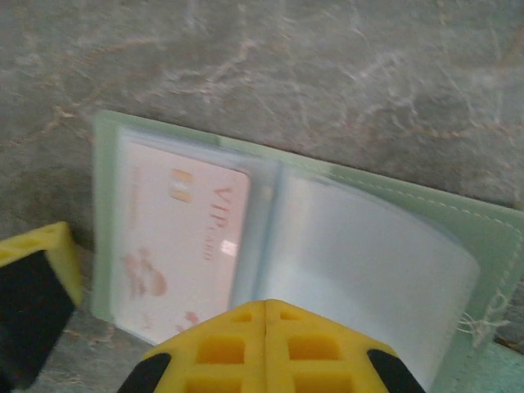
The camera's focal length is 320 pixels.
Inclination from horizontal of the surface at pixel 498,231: 0 degrees
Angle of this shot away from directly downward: 27 degrees
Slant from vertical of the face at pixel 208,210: 86 degrees
